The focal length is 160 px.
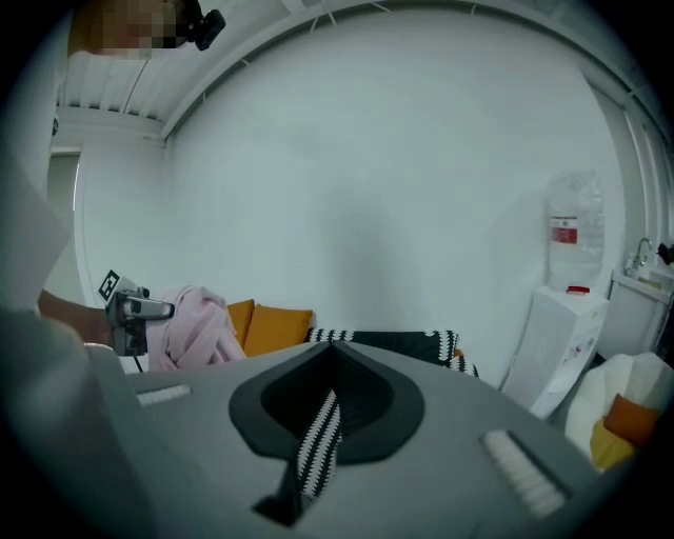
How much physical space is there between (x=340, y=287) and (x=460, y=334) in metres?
0.653

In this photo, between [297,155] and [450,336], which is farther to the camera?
[297,155]

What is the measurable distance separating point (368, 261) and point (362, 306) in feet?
0.758

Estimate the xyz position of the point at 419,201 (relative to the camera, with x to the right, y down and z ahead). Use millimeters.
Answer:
(355, -270, 590)

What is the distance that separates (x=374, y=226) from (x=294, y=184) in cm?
46.1

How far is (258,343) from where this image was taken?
0.797 metres

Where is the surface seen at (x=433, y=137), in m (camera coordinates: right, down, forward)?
(0.420, -0.549, 0.501)

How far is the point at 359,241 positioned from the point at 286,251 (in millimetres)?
398

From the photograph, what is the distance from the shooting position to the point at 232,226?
0.956 metres

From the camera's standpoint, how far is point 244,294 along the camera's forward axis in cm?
103.6

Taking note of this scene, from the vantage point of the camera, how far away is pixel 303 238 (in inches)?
31.47

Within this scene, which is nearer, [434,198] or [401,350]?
[434,198]

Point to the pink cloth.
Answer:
(199, 323)

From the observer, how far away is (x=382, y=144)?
58.0 cm

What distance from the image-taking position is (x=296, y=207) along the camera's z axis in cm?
77.9

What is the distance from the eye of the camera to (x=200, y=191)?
3.360 feet

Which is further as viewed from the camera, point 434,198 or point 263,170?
point 263,170

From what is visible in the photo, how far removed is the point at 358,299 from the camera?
2.531 feet
